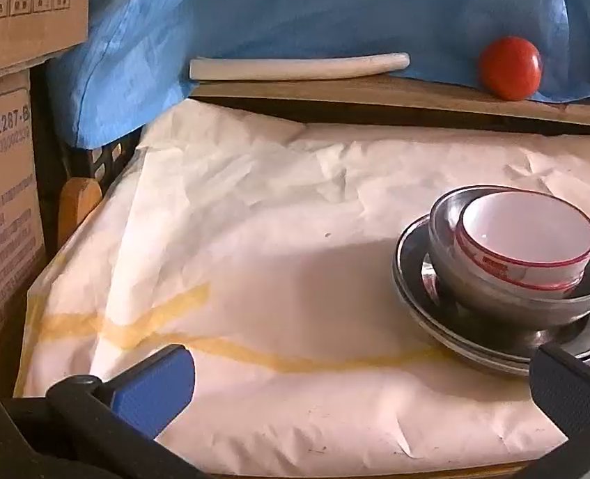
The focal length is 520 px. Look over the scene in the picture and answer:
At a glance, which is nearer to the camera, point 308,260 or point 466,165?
point 308,260

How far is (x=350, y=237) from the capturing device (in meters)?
0.402

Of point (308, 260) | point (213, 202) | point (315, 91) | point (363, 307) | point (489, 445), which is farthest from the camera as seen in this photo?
point (315, 91)

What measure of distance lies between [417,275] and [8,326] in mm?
261

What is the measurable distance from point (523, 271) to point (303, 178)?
0.247m

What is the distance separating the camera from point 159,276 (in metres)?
0.336

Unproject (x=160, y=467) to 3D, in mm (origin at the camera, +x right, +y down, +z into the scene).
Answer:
(-21, 33, 71)

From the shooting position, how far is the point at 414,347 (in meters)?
0.304

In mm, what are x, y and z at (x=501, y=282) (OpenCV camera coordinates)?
(118, 25, 285)

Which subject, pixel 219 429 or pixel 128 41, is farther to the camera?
pixel 128 41

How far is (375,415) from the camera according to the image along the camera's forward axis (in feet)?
0.825

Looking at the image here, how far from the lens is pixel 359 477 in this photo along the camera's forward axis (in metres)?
0.230

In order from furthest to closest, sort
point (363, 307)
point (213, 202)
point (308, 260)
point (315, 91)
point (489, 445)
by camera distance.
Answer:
1. point (315, 91)
2. point (213, 202)
3. point (308, 260)
4. point (363, 307)
5. point (489, 445)

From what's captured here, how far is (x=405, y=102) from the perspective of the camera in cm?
50.5

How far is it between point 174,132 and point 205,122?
33mm

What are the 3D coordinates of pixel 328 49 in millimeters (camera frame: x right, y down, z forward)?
(33, -204, 539)

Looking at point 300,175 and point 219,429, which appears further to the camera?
point 300,175

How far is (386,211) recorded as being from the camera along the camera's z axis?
440mm

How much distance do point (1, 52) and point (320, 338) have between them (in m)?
0.235

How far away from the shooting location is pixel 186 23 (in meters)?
0.462

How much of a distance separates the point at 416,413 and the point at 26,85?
0.304 meters

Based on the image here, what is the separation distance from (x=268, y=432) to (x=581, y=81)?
0.558m

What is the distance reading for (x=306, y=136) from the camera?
1.784ft
